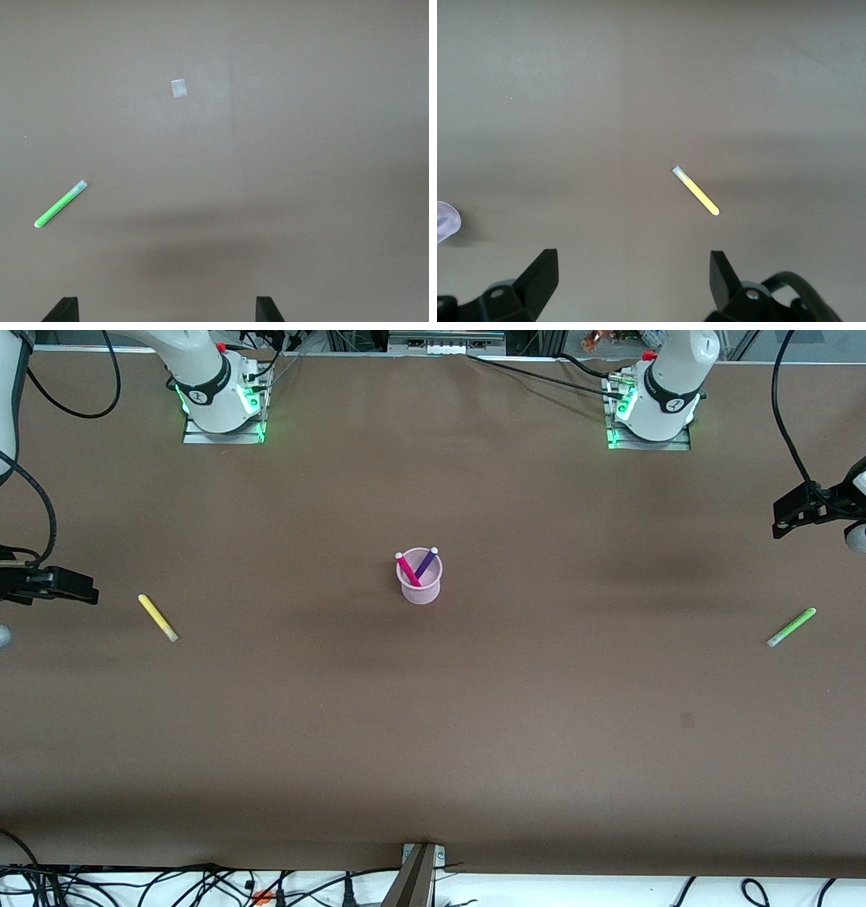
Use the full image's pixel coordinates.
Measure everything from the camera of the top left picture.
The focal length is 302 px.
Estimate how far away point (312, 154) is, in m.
0.56
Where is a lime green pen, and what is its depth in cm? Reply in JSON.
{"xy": [59, 205], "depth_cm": 58.0}
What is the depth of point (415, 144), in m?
0.55
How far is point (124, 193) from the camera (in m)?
0.58
